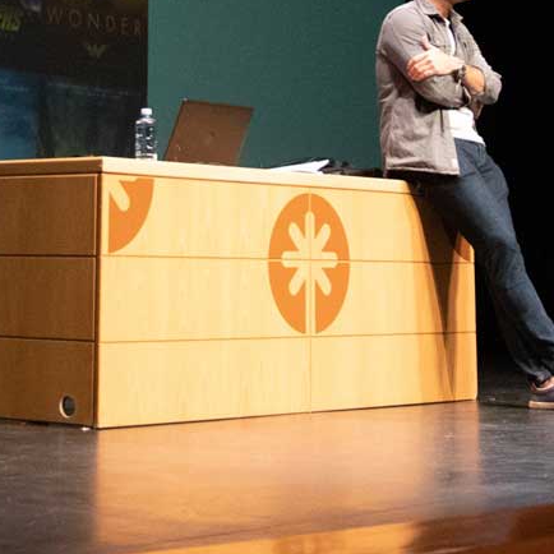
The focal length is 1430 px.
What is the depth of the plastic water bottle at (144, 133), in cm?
433.8
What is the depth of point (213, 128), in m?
4.117
